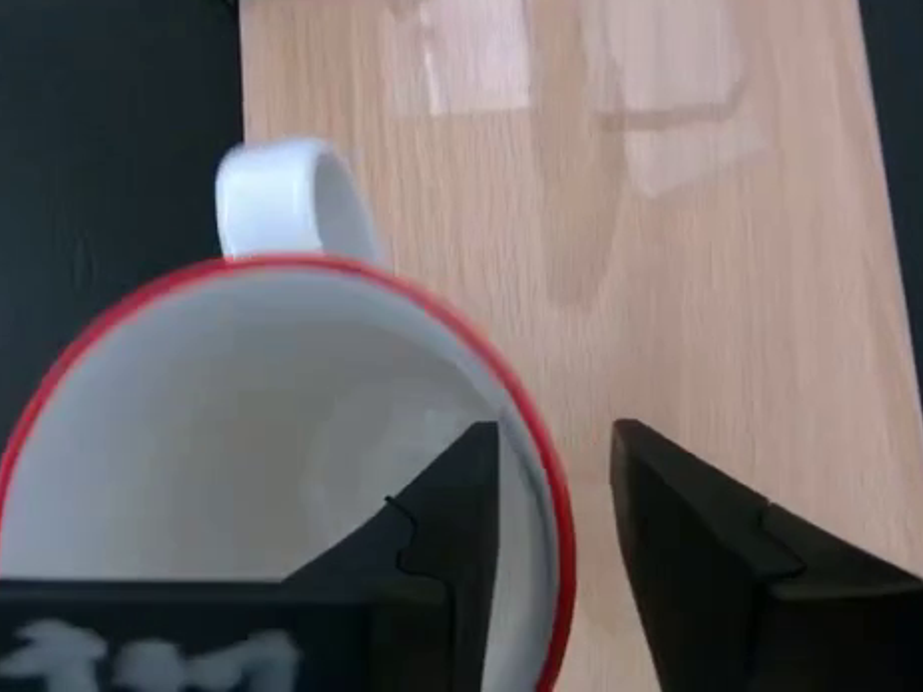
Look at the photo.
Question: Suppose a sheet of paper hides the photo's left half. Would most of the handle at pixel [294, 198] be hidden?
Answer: yes

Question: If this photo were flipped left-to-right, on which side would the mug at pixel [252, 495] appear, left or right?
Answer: right

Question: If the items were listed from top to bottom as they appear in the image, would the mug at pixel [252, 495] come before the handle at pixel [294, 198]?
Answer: no

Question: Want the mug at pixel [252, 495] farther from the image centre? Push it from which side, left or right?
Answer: right

